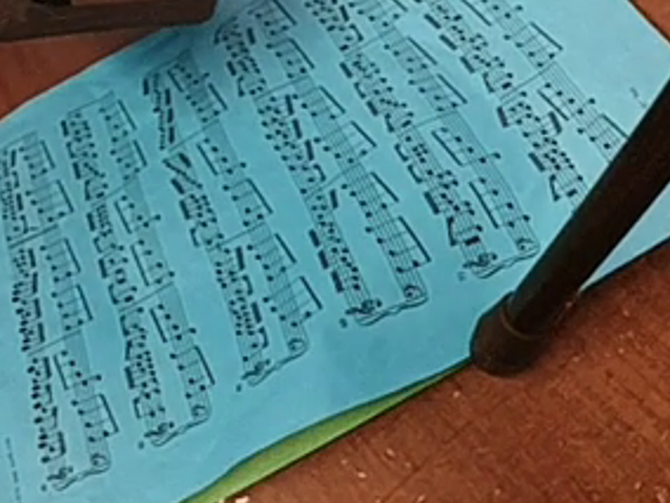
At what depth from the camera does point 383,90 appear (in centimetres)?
29.4

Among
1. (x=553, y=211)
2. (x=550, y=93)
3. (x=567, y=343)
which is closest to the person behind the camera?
(x=567, y=343)

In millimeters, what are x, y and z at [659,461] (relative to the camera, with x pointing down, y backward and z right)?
(59, -207, 91)

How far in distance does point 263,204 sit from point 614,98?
0.130 metres

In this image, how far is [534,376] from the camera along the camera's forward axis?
0.230 metres

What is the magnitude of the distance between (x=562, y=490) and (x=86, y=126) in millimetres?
244

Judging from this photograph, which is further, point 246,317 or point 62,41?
point 62,41

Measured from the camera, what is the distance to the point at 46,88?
35.8 cm

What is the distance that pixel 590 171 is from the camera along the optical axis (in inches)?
10.00

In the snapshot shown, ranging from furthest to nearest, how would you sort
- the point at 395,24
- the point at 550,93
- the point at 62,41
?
the point at 62,41, the point at 395,24, the point at 550,93

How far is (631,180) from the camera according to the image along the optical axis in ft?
0.535

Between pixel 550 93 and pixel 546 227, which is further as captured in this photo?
pixel 550 93

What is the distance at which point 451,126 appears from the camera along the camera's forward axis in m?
0.278

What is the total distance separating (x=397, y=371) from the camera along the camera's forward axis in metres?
0.240

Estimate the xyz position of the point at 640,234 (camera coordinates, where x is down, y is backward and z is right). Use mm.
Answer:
(-4, -236, 95)

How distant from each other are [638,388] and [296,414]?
0.103 meters

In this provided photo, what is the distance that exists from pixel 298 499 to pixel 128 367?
7.9 cm

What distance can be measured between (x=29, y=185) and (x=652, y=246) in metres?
0.250

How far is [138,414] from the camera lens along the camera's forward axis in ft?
0.856

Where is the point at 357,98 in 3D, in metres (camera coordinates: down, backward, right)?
(-0.057, -0.297, 0.009)

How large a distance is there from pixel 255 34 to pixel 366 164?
8.9 centimetres

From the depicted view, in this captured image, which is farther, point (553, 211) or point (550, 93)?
point (550, 93)

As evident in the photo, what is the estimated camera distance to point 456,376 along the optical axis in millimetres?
237
